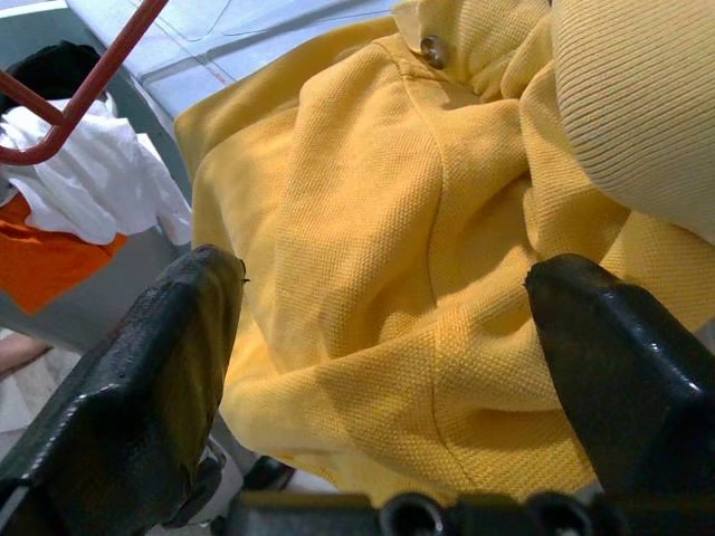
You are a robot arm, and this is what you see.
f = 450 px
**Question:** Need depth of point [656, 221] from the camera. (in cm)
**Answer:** around 9.7 cm

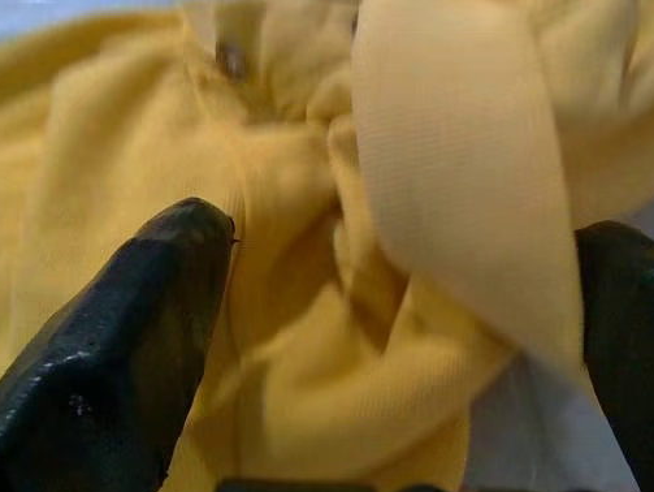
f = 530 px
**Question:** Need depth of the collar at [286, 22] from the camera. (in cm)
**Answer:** around 13.7 cm

